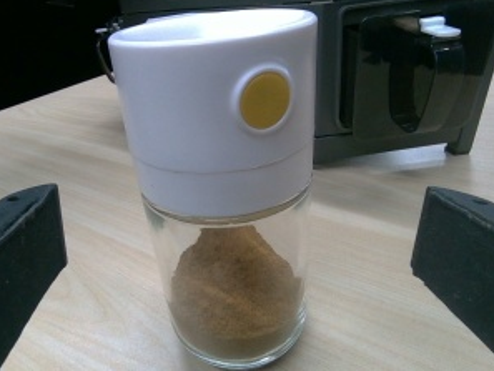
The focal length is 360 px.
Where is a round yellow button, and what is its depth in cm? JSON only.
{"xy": [265, 98], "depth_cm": 8.9}
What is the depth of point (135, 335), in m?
0.17
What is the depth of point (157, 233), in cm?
12.2
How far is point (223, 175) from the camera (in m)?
0.10
